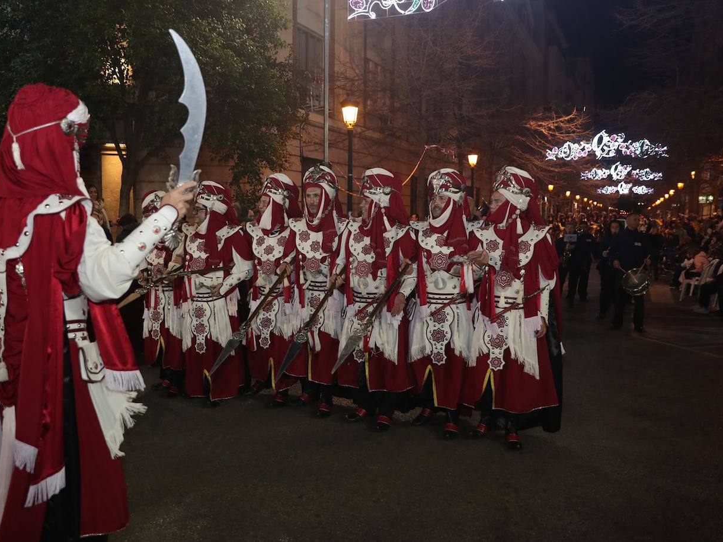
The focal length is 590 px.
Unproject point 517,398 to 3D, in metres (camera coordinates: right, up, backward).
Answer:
(1.34, -1.10, -5.12)

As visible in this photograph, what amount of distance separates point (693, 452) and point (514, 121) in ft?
76.4

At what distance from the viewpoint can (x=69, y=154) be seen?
8.50 ft

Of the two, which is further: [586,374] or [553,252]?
[586,374]

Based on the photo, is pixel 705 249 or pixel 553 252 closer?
pixel 553 252

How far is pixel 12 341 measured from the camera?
2555 mm

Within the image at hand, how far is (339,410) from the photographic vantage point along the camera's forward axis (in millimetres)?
6133

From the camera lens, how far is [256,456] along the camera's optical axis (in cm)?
484

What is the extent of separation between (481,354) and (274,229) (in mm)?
2522

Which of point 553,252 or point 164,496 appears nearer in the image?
point 164,496

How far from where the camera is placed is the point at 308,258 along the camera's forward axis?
6.00 meters

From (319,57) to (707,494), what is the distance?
20.0 metres

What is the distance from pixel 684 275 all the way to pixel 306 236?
13.8 m

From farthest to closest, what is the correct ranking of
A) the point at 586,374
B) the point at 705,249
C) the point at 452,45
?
the point at 452,45 → the point at 705,249 → the point at 586,374

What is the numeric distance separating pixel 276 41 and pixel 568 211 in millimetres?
50021

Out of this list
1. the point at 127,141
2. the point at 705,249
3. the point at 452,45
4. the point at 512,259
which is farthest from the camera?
the point at 452,45

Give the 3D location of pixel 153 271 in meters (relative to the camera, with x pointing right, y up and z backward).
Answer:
(-2.36, 0.00, -6.61)

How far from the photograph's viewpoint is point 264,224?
632cm

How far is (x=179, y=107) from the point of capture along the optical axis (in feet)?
39.1

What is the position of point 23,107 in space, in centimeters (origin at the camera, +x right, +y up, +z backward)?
(-146, 71, -251)

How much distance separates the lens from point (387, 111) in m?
24.5

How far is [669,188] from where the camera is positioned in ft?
169

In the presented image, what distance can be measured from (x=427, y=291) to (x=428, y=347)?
0.52 meters
